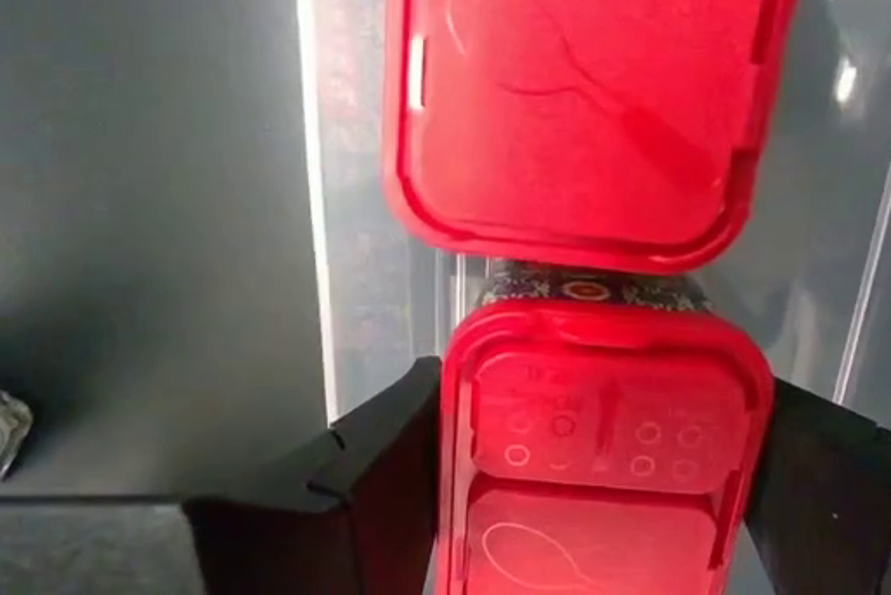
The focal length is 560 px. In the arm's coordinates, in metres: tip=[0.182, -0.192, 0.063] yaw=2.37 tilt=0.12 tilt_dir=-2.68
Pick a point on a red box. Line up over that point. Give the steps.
Red box: at (586, 474)
Where the gripper would land: (580, 385)
Offset right in the picture ≈ -0.004 m
Offset up in the picture ≈ -0.001 m
Picture right, in the arm's axes = (cos(yaw), sin(yaw)) = (cos(2.37), sin(2.37)) = (-0.717, 0.697)
Picture up, in the arm's axes = (-sin(yaw), cos(yaw)) = (-0.697, -0.717)
Move = offset right × picture right + offset up × picture up = -0.004 × (-0.717, 0.697) + (-0.001) × (-0.697, -0.717) = (0.004, -0.002) m
New position = tip + move = (0.182, -0.192) + (0.004, -0.002) = (0.186, -0.194) m
Length of the move = √(0.004² + (-0.002)²) = 0.004 m
Already lined up (within 0.02 m)? 0.004 < 0.02, so yes
